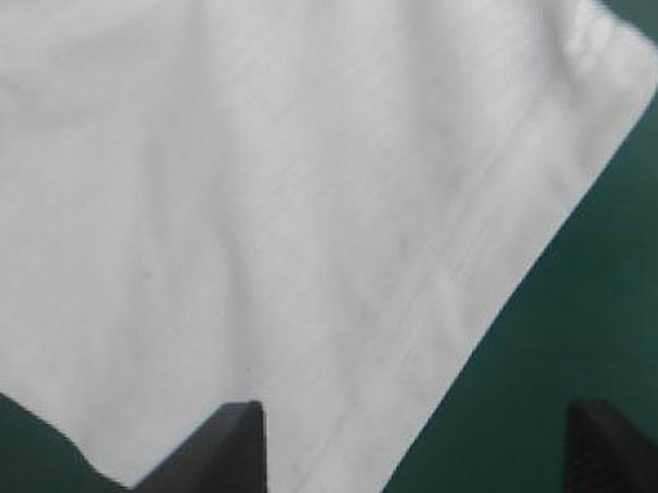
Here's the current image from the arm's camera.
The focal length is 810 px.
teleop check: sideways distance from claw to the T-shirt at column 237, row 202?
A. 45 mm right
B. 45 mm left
B
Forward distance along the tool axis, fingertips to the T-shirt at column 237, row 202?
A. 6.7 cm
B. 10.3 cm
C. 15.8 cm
B
